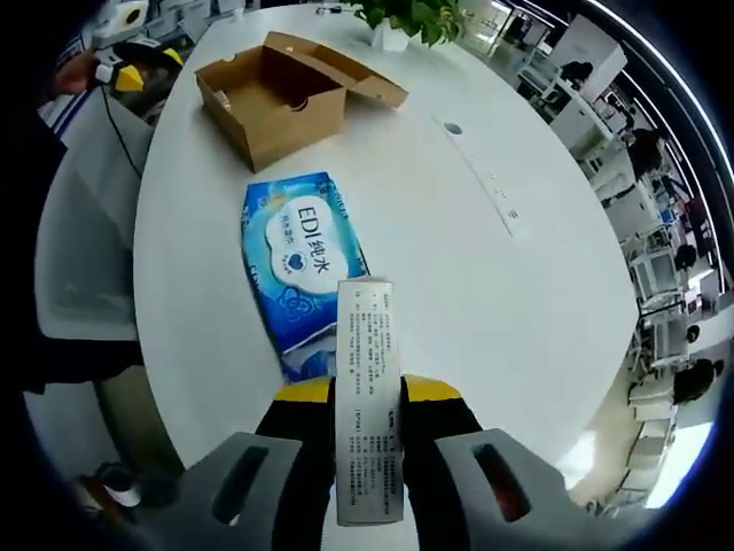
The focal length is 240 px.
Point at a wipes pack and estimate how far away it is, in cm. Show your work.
Position in the image: (299, 240)
Edge pixels: (256, 291), (362, 255)
Size in pixels = sqrt((362 - 256)^2 + (291 - 255)^2) = 112 px
Actual size: about 10.9 cm
Depth = focal length * actual size / size in pixels = 240 * 10.9 / 112 = 23.4 cm
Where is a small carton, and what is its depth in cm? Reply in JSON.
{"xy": [273, 98], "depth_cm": 35.0}
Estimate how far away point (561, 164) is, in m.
0.513
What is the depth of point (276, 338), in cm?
20.1
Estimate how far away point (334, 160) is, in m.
0.323
